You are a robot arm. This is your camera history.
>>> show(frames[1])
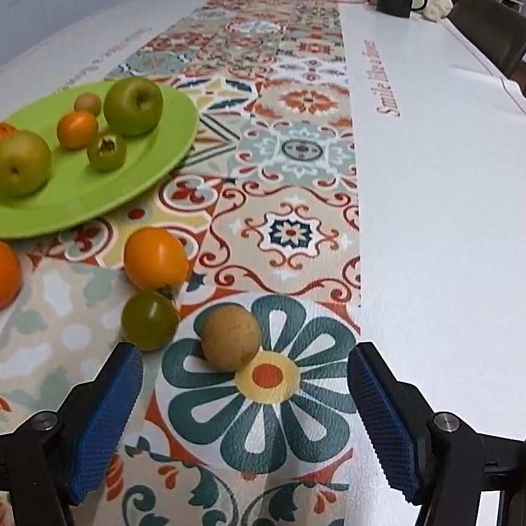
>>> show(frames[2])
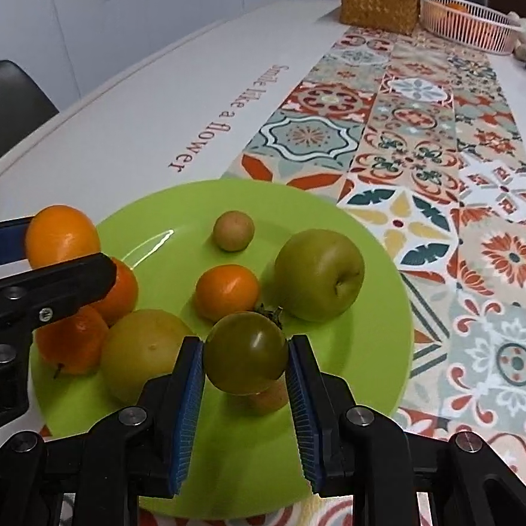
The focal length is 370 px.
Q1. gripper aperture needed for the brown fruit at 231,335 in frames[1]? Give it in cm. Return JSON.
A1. {"answer_cm": 2.7}

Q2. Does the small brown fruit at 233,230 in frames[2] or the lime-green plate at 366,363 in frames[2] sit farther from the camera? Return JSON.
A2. {"answer": "small brown fruit"}

